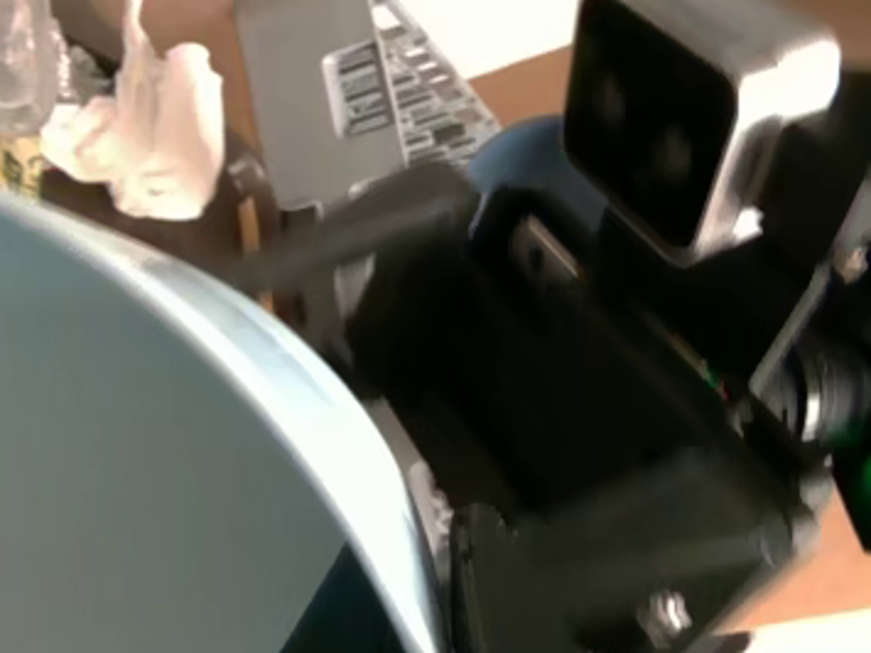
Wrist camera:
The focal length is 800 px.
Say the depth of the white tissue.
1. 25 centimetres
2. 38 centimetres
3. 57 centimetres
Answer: 2
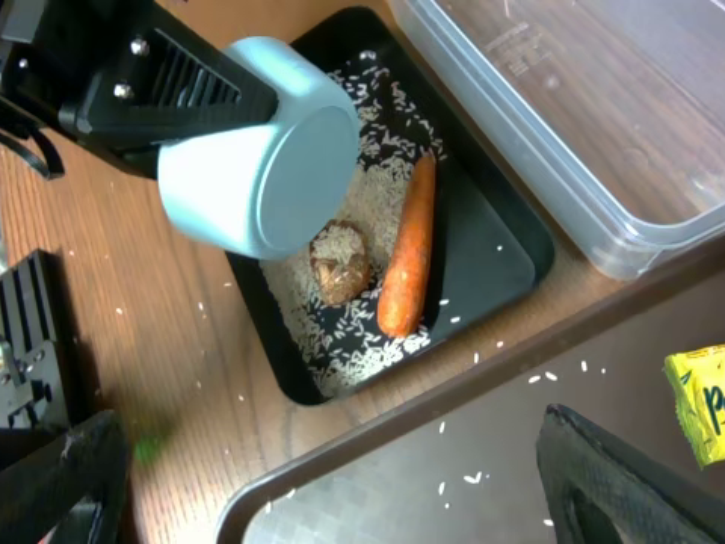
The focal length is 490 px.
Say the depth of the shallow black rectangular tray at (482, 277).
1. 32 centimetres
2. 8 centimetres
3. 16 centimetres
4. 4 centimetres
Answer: 1
